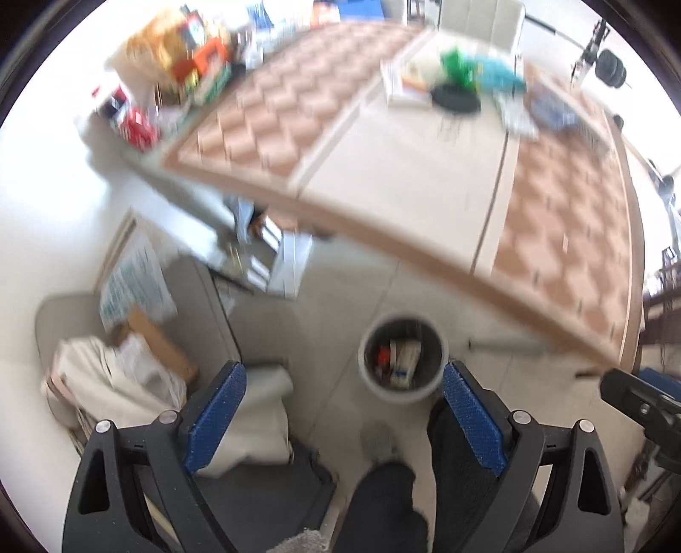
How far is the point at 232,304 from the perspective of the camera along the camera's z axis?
1204 millimetres

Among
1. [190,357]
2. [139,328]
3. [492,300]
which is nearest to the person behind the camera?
[492,300]

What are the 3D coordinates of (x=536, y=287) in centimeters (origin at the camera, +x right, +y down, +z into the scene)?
(23.6, -0.1, 25.6)

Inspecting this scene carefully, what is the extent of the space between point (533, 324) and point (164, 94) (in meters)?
0.984

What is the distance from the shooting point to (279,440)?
2.442 feet

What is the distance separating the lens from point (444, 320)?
104.7cm

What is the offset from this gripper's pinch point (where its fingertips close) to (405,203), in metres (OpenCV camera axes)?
(0.078, -0.138, 0.171)

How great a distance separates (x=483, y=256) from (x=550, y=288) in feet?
0.347

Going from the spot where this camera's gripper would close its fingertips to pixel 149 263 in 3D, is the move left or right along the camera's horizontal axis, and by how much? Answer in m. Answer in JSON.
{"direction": "left", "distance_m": 0.464}

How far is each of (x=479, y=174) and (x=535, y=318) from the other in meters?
0.205

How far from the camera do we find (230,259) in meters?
1.215

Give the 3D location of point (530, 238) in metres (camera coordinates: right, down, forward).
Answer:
(0.246, -0.065, 0.273)

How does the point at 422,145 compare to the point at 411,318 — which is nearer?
the point at 422,145

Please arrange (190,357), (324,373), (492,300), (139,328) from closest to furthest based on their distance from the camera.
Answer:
(492,300) < (139,328) < (190,357) < (324,373)

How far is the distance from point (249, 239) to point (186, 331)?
680 millimetres

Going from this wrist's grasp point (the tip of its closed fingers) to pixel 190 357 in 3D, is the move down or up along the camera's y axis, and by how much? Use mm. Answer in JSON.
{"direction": "down", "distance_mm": 154}

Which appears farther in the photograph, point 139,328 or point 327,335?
point 327,335

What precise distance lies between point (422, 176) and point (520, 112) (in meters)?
0.297

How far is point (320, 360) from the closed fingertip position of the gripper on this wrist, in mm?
987

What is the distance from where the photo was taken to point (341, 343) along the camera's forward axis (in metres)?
1.087

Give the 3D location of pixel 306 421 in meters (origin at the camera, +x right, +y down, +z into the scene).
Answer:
(-0.144, 0.557, 1.002)

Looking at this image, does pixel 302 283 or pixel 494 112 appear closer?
pixel 494 112

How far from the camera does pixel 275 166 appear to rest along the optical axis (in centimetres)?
35.5

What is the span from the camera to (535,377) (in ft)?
2.884

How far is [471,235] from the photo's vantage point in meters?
0.280

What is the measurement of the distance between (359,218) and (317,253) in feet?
3.066

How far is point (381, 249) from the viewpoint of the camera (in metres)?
0.291
